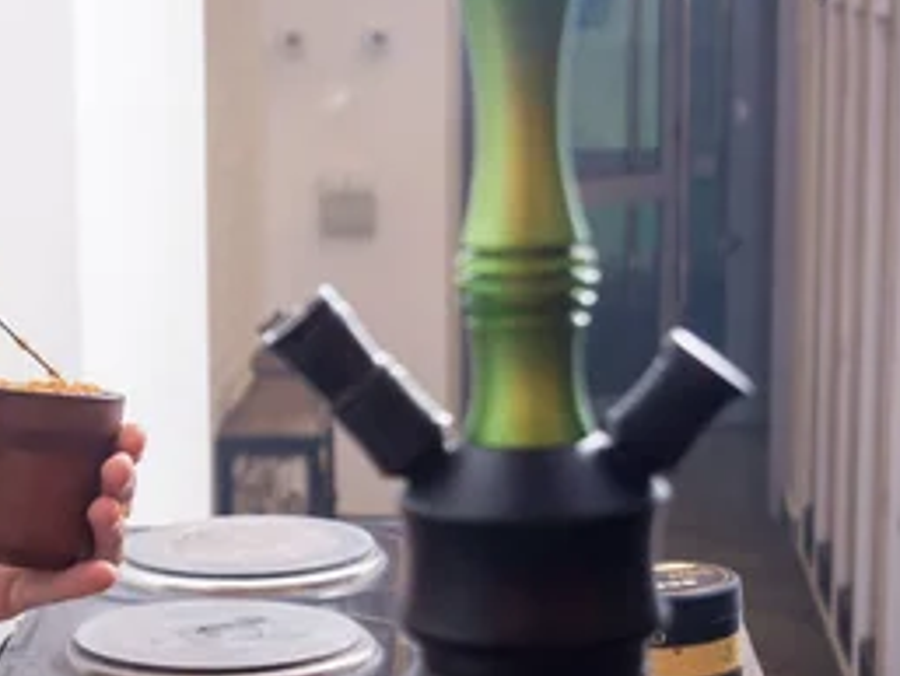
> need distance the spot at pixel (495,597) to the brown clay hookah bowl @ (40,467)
Somewhere around 26.8 inches.
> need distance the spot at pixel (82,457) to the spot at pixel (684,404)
Somewhere around 26.6 inches.
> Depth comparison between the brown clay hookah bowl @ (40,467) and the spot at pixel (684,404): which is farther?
The brown clay hookah bowl @ (40,467) is more distant.
